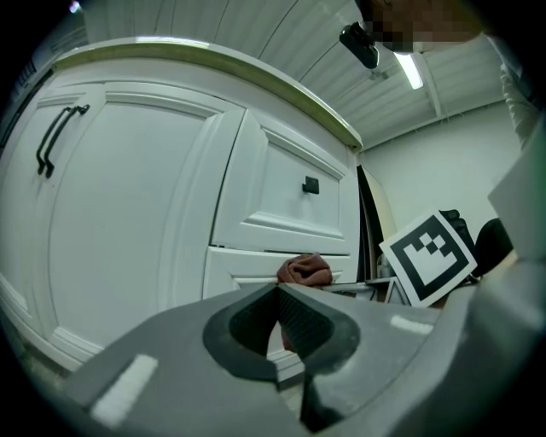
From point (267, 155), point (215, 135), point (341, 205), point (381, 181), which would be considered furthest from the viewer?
point (381, 181)

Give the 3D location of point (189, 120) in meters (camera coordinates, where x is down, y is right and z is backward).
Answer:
(-0.143, -0.121, -0.139)

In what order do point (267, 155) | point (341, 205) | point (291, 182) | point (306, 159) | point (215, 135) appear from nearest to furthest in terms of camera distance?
point (215, 135), point (267, 155), point (291, 182), point (306, 159), point (341, 205)

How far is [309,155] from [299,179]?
61 millimetres

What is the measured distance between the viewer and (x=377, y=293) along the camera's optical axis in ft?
0.295

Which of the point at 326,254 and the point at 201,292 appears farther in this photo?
the point at 326,254

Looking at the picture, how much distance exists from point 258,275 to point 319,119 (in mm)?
373

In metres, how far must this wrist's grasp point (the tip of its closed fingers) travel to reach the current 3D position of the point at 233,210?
0.099

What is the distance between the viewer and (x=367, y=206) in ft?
5.074

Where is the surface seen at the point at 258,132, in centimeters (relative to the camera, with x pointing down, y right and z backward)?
(-14.1, -2.5, -18.6)

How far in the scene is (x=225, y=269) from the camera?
14.1 centimetres

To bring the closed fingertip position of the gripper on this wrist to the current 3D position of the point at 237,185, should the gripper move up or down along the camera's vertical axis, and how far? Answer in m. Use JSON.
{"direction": "up", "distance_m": 0.098}

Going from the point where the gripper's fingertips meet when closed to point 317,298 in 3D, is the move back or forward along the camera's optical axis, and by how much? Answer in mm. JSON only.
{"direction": "back", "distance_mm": 34}

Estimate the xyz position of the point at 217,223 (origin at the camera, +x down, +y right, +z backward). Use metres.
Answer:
(0.005, -0.067, -0.147)

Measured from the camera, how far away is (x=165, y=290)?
0.107m

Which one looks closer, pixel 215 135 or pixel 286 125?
pixel 215 135

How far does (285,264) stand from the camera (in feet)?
0.517

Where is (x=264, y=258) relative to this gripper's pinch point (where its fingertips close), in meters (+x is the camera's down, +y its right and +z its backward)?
(-0.001, -0.019, -0.058)

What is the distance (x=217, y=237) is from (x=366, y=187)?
2.052 metres

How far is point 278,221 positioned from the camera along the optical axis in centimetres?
19.0

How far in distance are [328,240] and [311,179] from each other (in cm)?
12.2

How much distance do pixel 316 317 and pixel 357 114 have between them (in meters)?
2.983

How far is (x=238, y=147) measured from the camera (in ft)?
0.552

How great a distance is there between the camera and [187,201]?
0.131 m

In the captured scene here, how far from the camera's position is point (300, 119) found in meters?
0.246

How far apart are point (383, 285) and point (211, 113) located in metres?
0.295

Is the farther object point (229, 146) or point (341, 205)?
point (341, 205)
